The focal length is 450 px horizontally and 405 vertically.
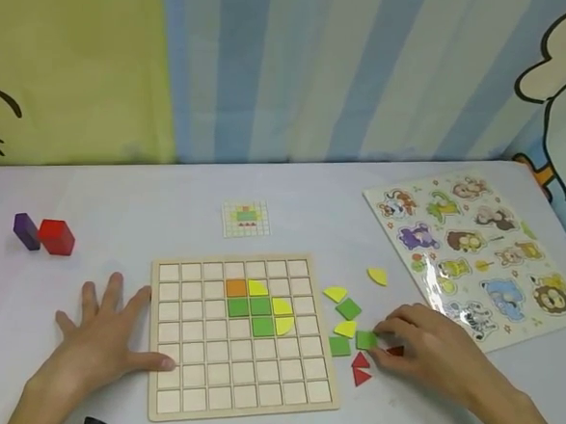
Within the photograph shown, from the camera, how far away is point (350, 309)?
23.87 inches

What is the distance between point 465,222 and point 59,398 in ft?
2.02

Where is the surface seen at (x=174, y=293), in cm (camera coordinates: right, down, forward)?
(-14.1, 11.8, 57.6)

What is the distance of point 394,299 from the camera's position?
62.4 centimetres

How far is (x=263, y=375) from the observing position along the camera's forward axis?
0.54 m

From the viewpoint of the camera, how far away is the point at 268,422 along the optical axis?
510 millimetres

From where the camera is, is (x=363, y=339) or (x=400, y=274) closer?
(x=363, y=339)

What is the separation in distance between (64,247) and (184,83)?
0.953ft

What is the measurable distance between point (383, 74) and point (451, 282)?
1.101 feet

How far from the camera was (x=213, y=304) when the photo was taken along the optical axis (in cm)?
57.6

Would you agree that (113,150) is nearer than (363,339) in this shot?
No

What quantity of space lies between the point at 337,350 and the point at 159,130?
41.7 cm

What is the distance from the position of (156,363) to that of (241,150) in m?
0.37

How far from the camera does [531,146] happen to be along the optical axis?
826mm

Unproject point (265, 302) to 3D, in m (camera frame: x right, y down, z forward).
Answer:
(-0.024, 0.132, 0.590)

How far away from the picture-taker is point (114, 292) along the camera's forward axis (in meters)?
0.55

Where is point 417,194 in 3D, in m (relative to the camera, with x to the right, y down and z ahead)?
(0.213, -0.031, 0.745)

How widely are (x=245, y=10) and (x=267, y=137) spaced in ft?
0.74

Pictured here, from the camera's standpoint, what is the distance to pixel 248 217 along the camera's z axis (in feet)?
2.19

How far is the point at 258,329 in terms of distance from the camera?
566 mm
